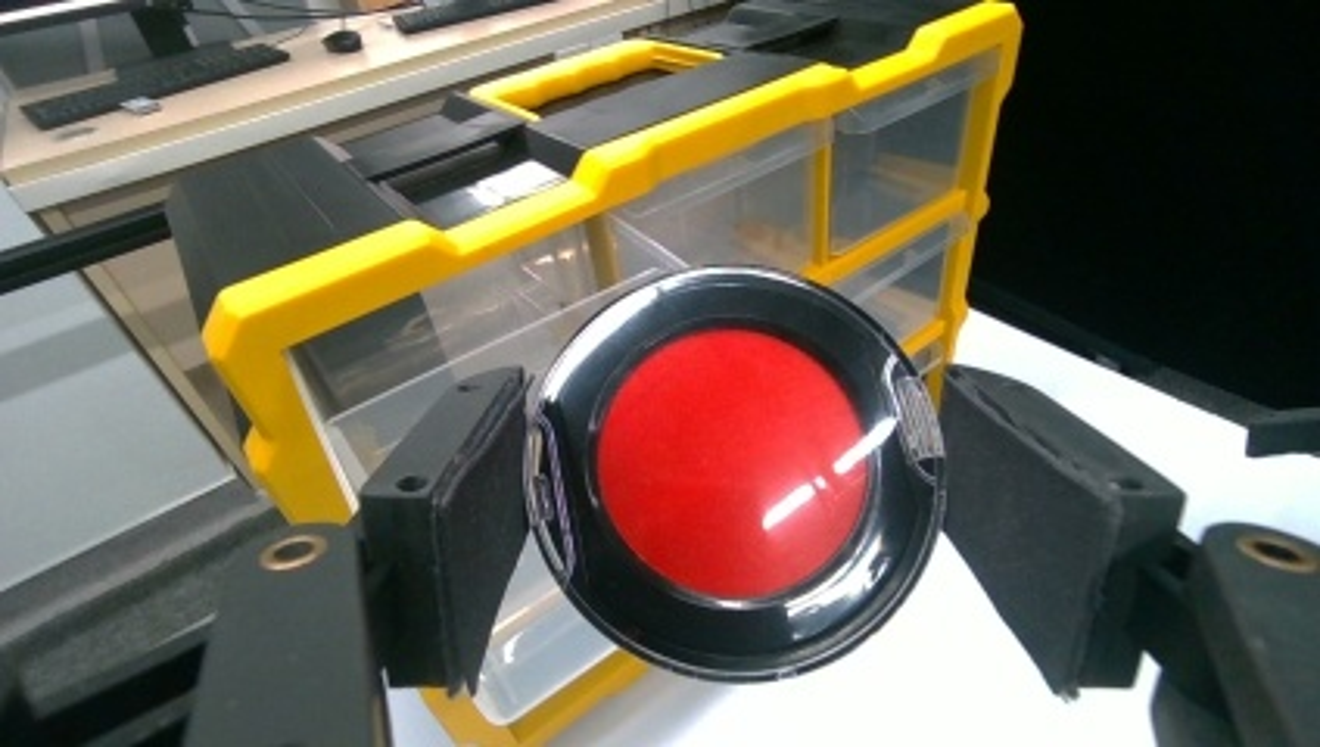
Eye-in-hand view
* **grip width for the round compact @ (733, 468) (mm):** 51
